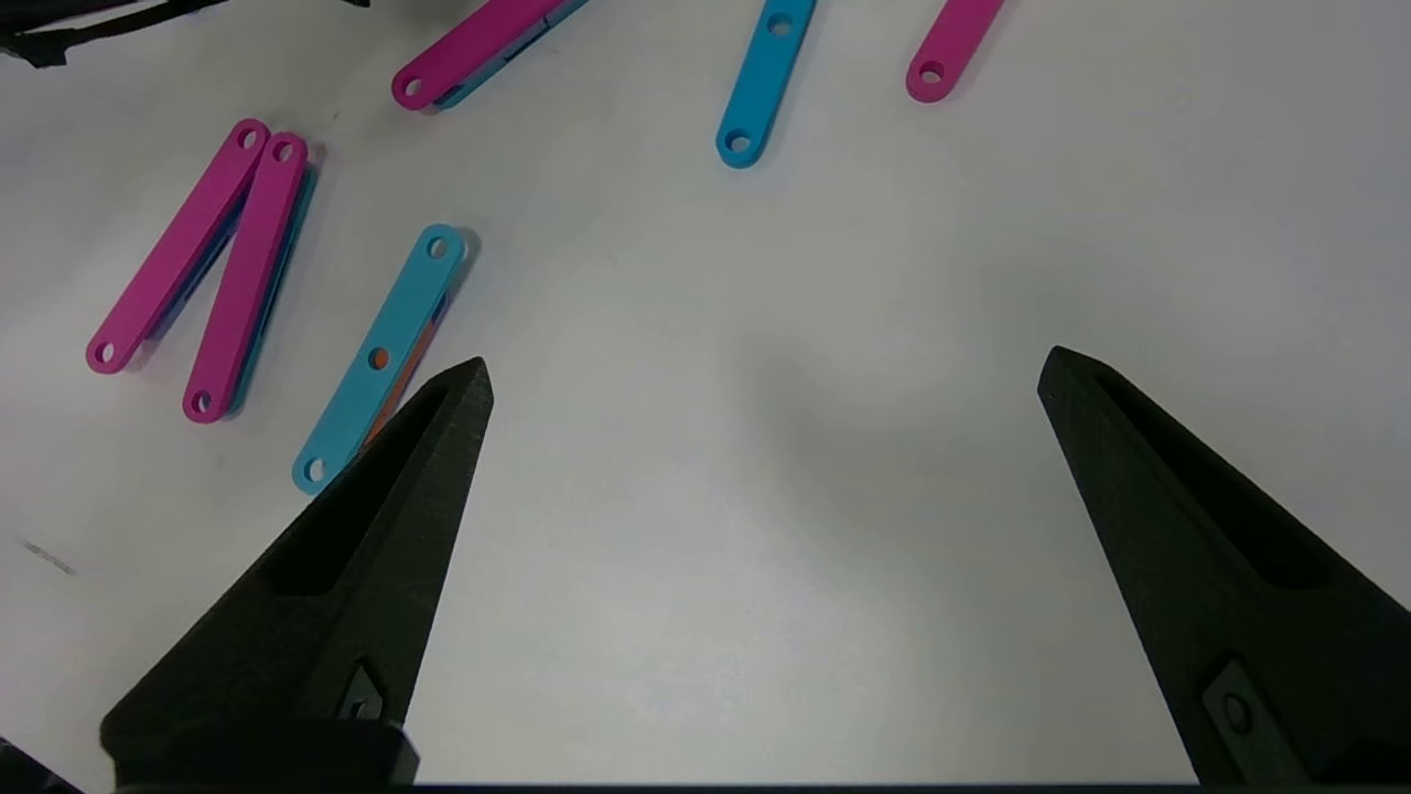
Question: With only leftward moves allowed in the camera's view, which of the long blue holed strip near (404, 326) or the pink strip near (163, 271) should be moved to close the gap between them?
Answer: the long blue holed strip

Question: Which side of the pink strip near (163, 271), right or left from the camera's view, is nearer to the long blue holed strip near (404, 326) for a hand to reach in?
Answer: right

